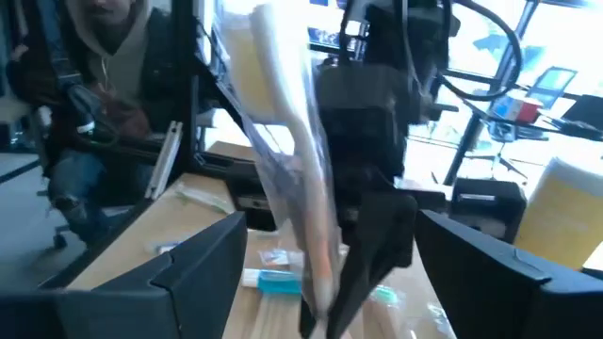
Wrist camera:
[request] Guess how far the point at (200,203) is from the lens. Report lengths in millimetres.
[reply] roughly 546 mm
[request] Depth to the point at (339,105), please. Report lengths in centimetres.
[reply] roughly 16.9 cm
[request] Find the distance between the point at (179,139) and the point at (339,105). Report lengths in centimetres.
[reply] roughly 49.4 cm
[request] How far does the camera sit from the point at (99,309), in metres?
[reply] roughly 0.039 m
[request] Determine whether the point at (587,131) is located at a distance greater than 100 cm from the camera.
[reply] yes
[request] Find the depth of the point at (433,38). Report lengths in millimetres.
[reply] roughly 205 mm
